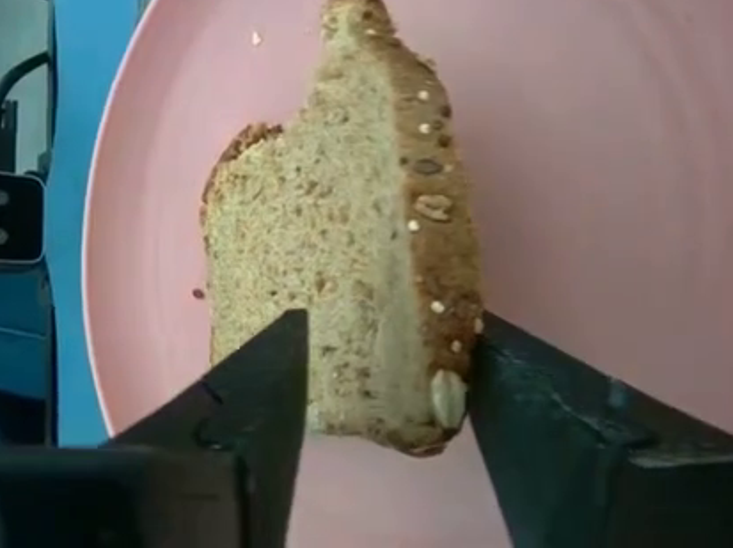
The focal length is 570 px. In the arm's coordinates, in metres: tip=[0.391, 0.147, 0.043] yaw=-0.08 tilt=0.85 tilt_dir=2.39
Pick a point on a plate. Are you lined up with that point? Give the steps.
Plate: at (645, 176)
Where the gripper would land if lowered straight down: (381, 329)
Error right in the picture ≈ 0.041 m
Error up in the picture ≈ 0.029 m
Picture right, in the arm's axes = (cos(yaw), sin(yaw)) = (cos(-0.08), sin(-0.08)) = (0.997, -0.080)
Picture up, in the arm's axes = (-sin(yaw), cos(yaw)) = (0.080, 0.997)
Move = error right × picture right + error up × picture up = 0.041 × (0.997, -0.080) + 0.029 × (0.080, 0.997) = (0.043, 0.026) m
Target = tip + move = (0.391, 0.147) + (0.043, 0.026) = (0.434, 0.173) m
Length of the move = √(0.043² + 0.026²) = 0.050 m
Lined up (within 0.02 m)? 0.050 ≥ 0.02, so no
